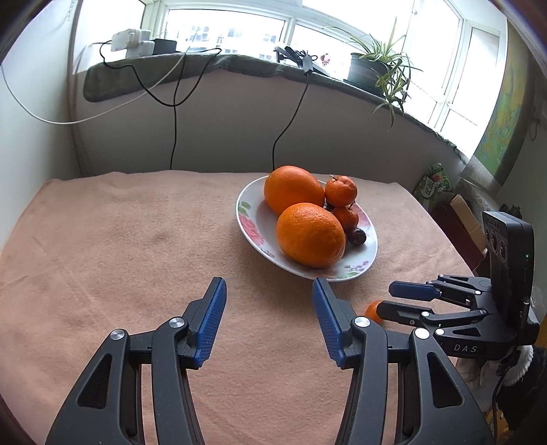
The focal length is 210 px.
Can you tell how far the surface at column 197, row 241 is from the camera (centimetres)? 22.2 cm.
Can you tell how far the surface at column 408, row 123 is from the camera (centimetres)? 50.7 cm.
Can you tell how far the surface at column 451, row 234 is from the camera (centimetres)? 62.5 cm.
Can you tell how far the surface at column 280, row 302 is from the camera (centimetres)? 19.2 cm.
Can you tell how far the surface at column 343, row 278 is from the camera (centimetres)? 18.8 cm.
Can you tell how far the surface at column 257, row 295 is from the camera (centimetres)? 19.3 cm.
